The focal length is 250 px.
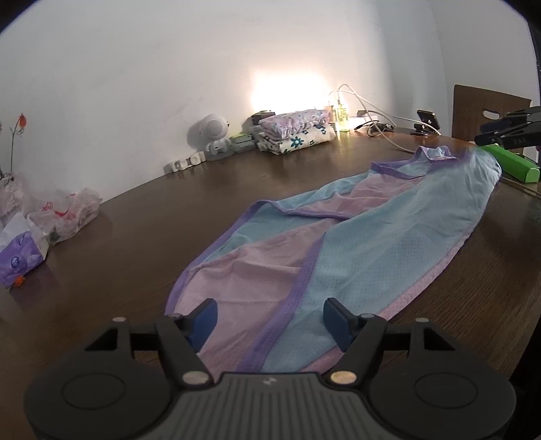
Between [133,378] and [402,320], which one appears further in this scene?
[402,320]

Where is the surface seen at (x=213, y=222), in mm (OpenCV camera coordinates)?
(-78, -30, 329)

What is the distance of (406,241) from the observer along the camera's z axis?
0.21m

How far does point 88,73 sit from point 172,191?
0.50m

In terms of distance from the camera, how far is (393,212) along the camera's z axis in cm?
24.4

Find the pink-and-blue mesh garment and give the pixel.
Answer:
(355, 237)

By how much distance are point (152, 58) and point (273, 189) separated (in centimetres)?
59.0

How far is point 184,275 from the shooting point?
235 mm

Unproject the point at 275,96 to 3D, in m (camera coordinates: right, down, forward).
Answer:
(0.011, -0.484, 0.719)

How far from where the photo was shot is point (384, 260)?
19.6 centimetres

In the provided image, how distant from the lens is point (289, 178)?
41.2cm

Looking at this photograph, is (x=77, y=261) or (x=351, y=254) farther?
(x=77, y=261)

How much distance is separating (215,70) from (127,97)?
274mm

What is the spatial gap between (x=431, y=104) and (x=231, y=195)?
4.090 feet

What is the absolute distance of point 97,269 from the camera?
0.29 meters

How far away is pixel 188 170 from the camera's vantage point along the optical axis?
25.75 inches

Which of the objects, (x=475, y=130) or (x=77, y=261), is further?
(x=475, y=130)

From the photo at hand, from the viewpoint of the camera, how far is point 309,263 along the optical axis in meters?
0.21
